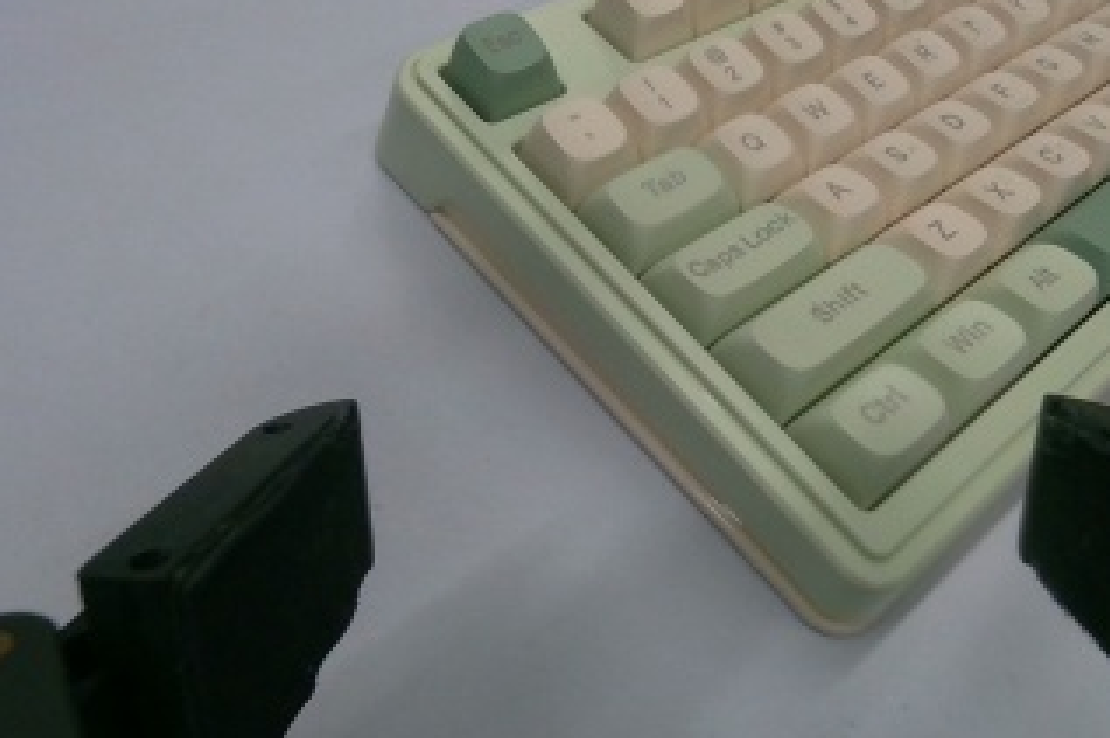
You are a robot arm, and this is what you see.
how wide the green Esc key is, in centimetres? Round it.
Best guess: 2cm.
